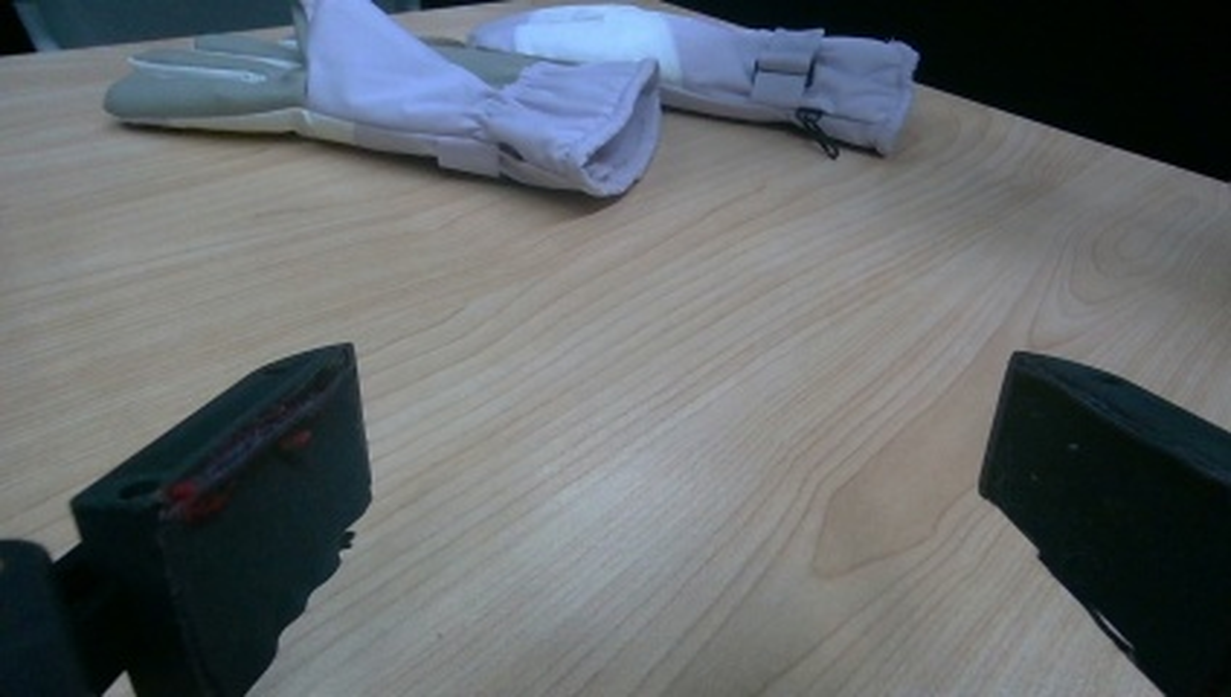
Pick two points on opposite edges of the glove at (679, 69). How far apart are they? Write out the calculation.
Real size ≈ 24.0 cm
Edges: (471, 38), (910, 105)
Size in pixels = √((910 − 471)² + (105 − 38)²) = 444 px
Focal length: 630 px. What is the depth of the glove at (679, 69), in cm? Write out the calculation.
Depth = focal length × real size / size in pixels = 630 × 24.0 / 444 = 34.1 cm
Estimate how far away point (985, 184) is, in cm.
31.1
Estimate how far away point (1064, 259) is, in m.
0.258
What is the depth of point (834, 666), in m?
0.125
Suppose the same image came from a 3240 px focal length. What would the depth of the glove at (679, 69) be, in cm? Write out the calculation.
Depth = focal length × real size / size in pixels = 3240 × 24.0 / 444 = 175.1 cm
